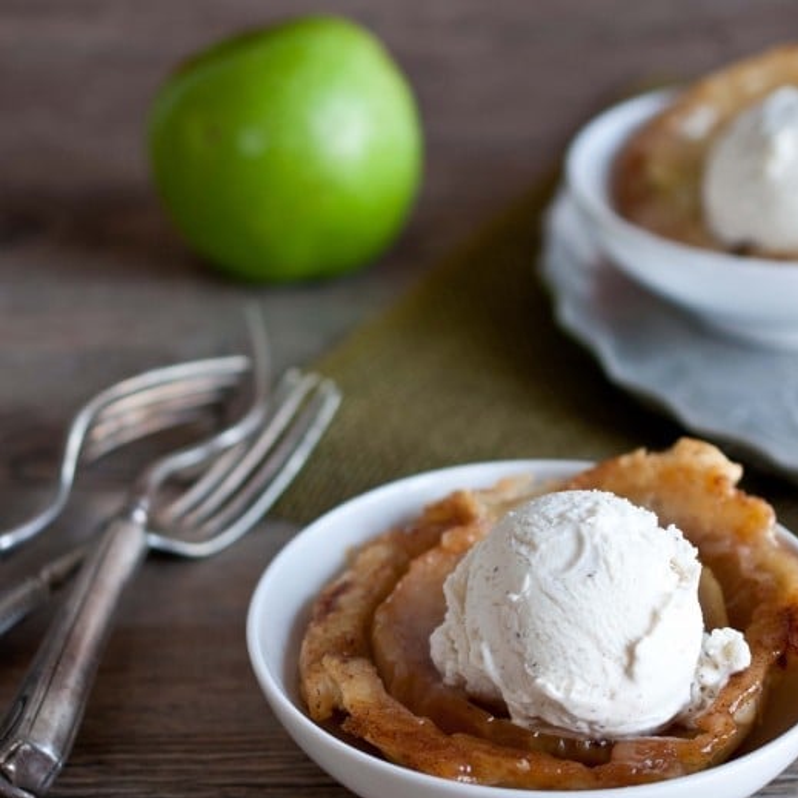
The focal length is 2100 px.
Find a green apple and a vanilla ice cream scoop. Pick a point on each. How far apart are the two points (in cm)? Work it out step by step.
Green apple: at (288, 149), depth ≈ 68.3 cm
Vanilla ice cream scoop: at (581, 620), depth ≈ 40.5 cm
Gap in the image plane ≈ 15.2 cm
Depth gap = 68.3 - 40.5 = 27.8 cm
Straight-line distance = sqrt(gap in the image plane^2 + depth gap^2) = sqrt(15.2^2 + 27.8^2) = 31.7 cm
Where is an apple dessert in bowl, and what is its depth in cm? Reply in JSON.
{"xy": [552, 648], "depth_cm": 40.6}
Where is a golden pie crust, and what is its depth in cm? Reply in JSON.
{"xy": [480, 740], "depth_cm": 40.7}
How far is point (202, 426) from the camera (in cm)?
60.6
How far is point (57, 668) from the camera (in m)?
0.452
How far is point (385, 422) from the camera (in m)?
0.600
